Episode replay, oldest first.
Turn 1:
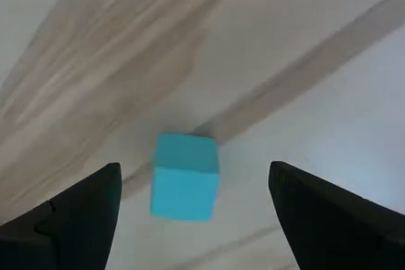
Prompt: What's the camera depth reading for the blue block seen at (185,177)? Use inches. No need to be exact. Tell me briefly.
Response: 5 in.

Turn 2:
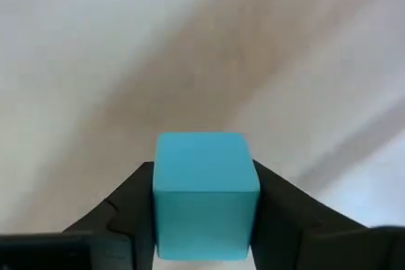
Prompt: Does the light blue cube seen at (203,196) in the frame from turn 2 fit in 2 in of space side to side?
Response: Yes.

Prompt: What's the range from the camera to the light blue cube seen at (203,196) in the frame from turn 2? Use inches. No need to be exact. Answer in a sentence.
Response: It's about 3 in away.

